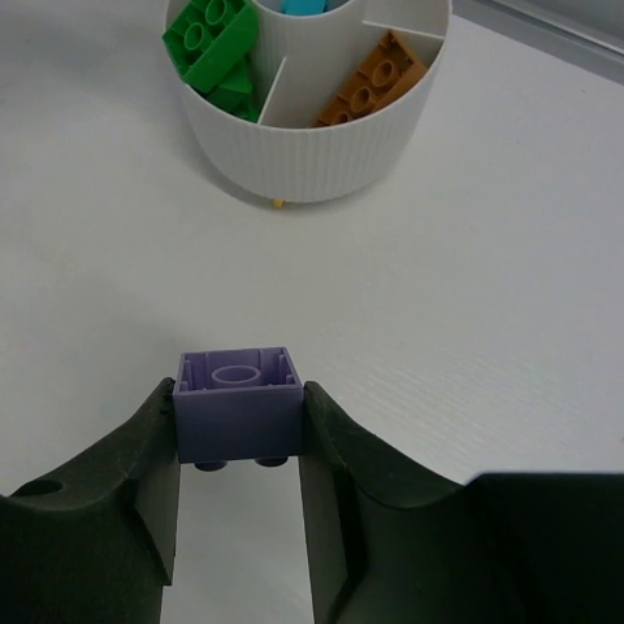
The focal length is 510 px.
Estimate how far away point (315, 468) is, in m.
0.109
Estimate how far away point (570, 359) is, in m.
0.290
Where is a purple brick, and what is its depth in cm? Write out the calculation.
Pixel: (237, 399)
Edge pixels: (175, 408), (302, 402)
Span in the image = √((302 − 175)² + (408 − 402)²) = 127 px
True span ≈ 3.1 cm
Distance = focal length × true span / span in the image = 510 × 3.1 / 127 = 12.4 cm
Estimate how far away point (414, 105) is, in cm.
25.8
